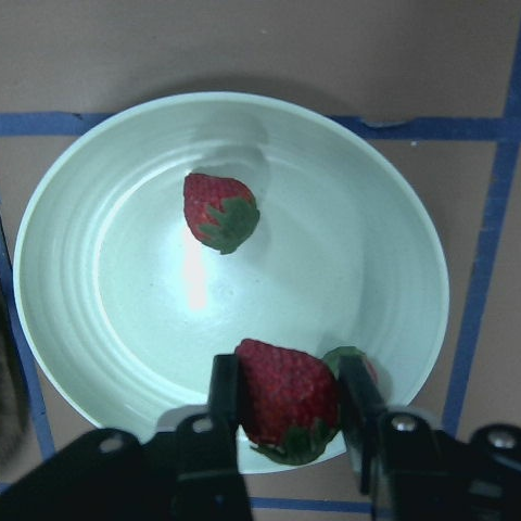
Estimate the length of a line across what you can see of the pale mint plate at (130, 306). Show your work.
Physical span: about 18.5 cm
Edge pixels: (15, 289), (434, 229)
Span in the image = sqrt((434 - 15)^2 + (289 - 229)^2) = 423 px
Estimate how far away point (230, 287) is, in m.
0.247
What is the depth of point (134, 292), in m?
0.250
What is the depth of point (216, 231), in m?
0.206
